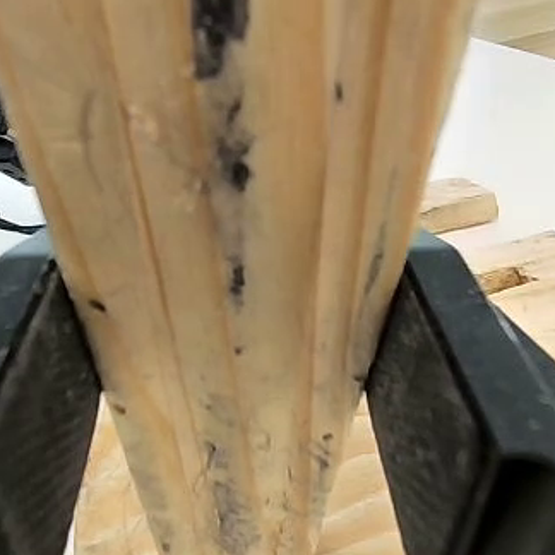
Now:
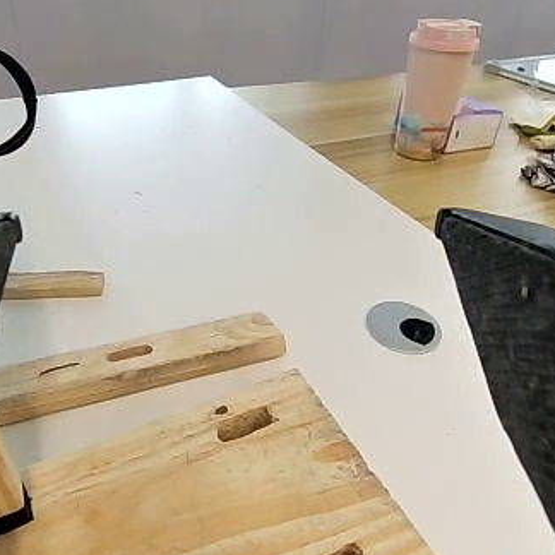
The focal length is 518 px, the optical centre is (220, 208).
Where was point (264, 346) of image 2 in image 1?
[470, 206]
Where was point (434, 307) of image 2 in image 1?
out of view
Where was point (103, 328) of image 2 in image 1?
hidden
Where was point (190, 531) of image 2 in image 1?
hidden
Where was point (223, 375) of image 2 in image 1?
hidden
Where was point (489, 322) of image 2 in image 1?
on the gripper
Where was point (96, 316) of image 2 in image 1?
hidden
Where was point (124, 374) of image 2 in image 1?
hidden
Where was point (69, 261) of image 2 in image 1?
hidden
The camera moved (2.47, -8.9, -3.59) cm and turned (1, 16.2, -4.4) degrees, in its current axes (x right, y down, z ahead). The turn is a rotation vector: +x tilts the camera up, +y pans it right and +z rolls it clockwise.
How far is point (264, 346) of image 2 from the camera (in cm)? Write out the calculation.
In image 1: (470, 206)
Lens distortion: small
Without the rotation = (470, 206) rotated by (-1, -16.2, 4.4) degrees = (307, 227)
Shift in y = 227 - 346 = -119 px
Pixels from centre = 227 - 208 = 19 px
Depth = (focal length · move down - pixels from centre · move ahead) / shift = (518 · (-8.9) - 19 · (-3.59)) / (-119) = (-4610.2 - (-68.21)) / (-119) = -4541.99 / (-119) = 38.2 cm
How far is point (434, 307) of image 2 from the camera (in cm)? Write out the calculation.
In image 1: out of view, so can't triangulate
Depth ≈ 45.2 cm
